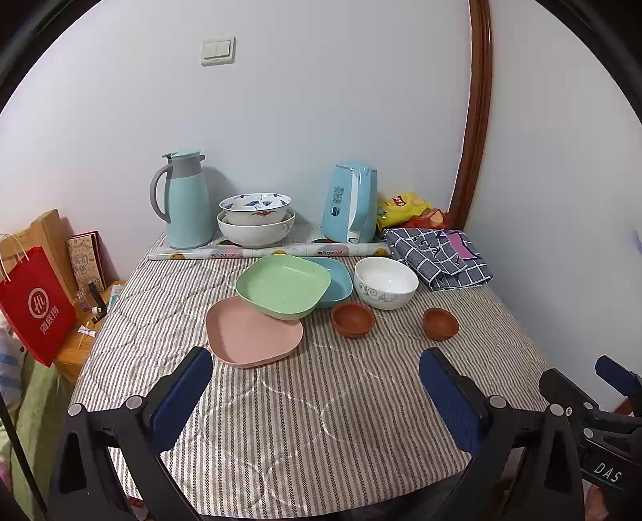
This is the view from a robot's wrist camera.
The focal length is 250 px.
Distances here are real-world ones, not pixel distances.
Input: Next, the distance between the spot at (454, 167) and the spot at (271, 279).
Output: about 73.2 cm
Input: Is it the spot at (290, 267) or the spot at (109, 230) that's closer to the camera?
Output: the spot at (290, 267)
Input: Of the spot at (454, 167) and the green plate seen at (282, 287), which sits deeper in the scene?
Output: the spot at (454, 167)
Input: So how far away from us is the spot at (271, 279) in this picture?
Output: about 43.4 cm
